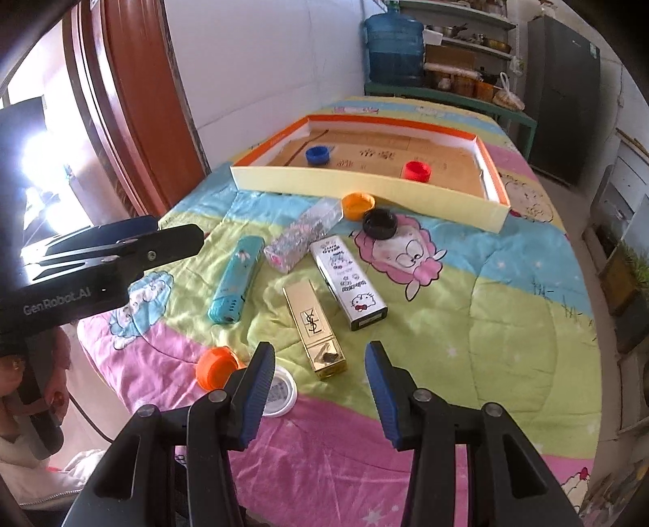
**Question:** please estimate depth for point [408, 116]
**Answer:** 45 centimeters

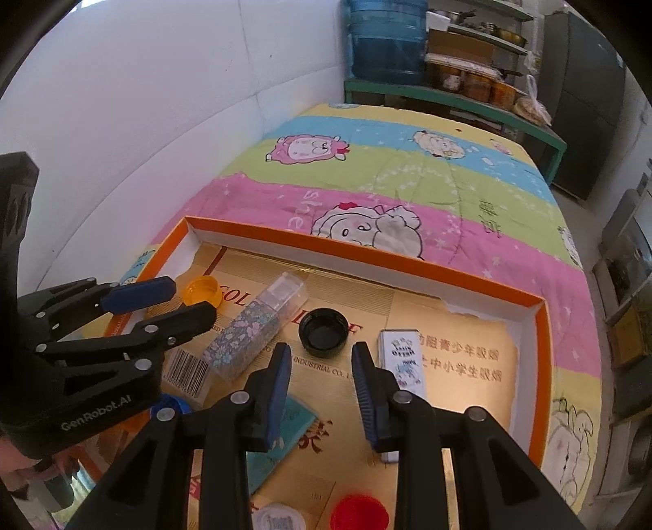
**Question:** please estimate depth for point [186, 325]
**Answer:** 12 centimeters

